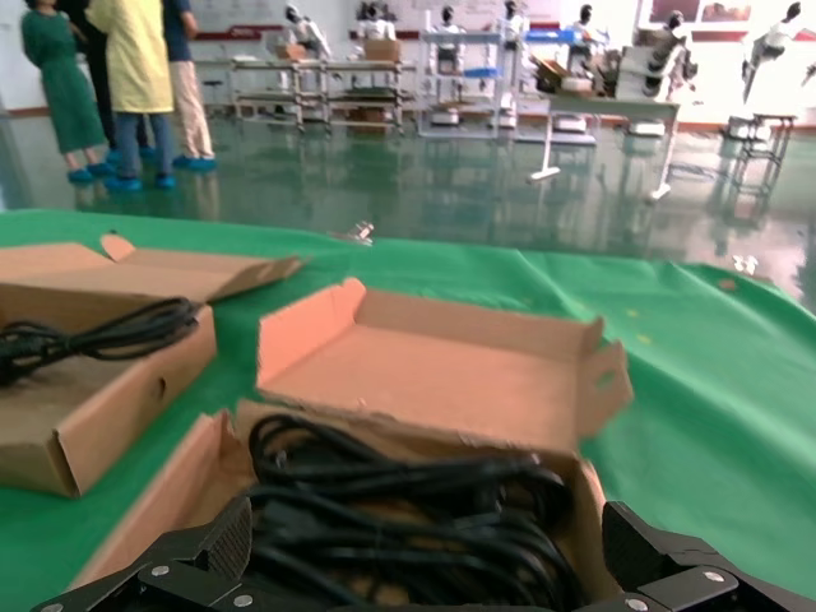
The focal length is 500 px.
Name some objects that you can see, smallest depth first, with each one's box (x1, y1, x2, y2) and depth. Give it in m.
1. black power cable: [249, 414, 584, 611], 0.278 m
2. open cardboard box: [0, 236, 301, 496], 0.302 m
3. black power cable: [0, 298, 199, 386], 0.400 m
4. open cardboard box: [74, 279, 632, 601], 0.414 m
5. white folding table: [528, 94, 680, 201], 2.982 m
6. open cardboard box: [530, 52, 570, 88], 3.035 m
7. open cardboard box: [275, 43, 307, 61], 5.017 m
8. metal workbench: [228, 60, 414, 134], 5.450 m
9. black stool: [203, 80, 224, 119], 5.734 m

